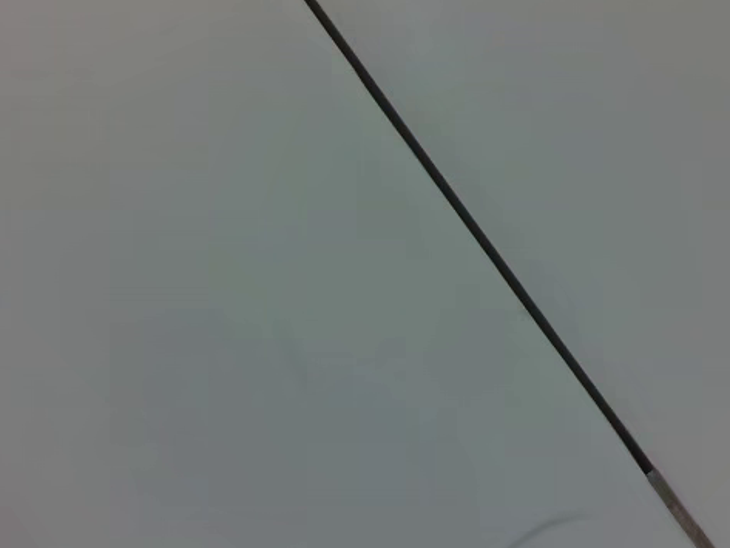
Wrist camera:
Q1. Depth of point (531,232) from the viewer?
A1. About 29.9 centimeters.

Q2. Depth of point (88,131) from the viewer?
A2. About 31.6 centimeters.

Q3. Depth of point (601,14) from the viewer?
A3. About 30.3 centimeters.

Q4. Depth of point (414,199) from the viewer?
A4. About 30.3 centimeters.

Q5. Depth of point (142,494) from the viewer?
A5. About 30.4 centimeters.

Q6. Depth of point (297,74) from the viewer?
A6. About 31.1 centimeters.

